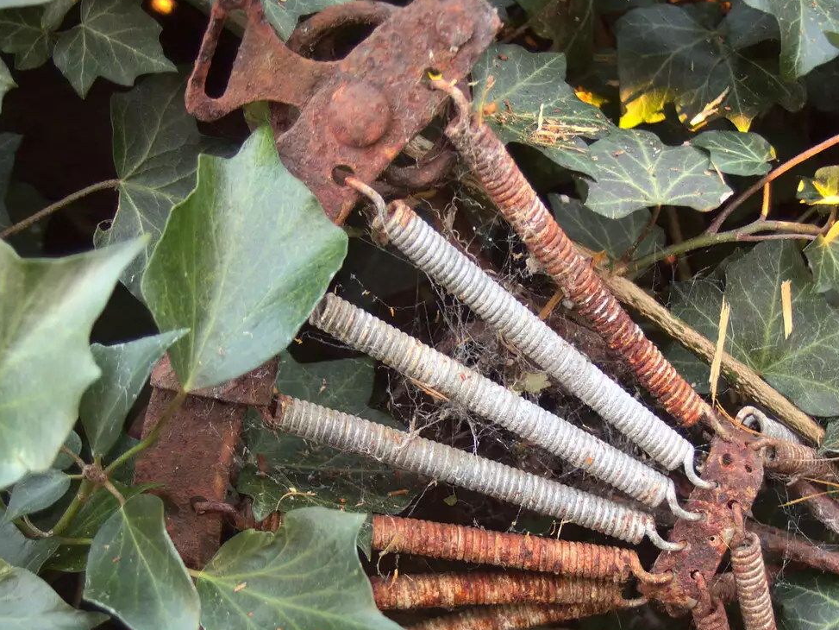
Operator: What depth would a depth sensor at the camera report for the white coiled spring at (465, 471)? Give it in inches. No need to be exact.
Robot: 18
Operator: How far is the rusted metal plate at (352, 85) from where the picture was taken? Give it in inches. No need to be exact.
Robot: 17
Operator: How far does the camera sit from the ivy vine stem at (793, 165)? Give it in inches. No need to be exact.
Robot: 22
Operator: What's the camera depth reading for the surface at (303, 462)? Give it in inches. No need to be exact.
Robot: 20
Operator: Given the surface at (795, 293) and the surface at (169, 611), return the one closer to the camera.
Robot: surface at (169, 611)
Operator: What depth would a depth sensor at the camera report for the surface at (383, 492)? Give it in inches. No need to be exact.
Robot: 20
Operator: what's the real distance the white coiled spring at (465, 471) to the rusted metal plate at (352, 85)
Give it in inches. No need to be exact.
Robot: 5
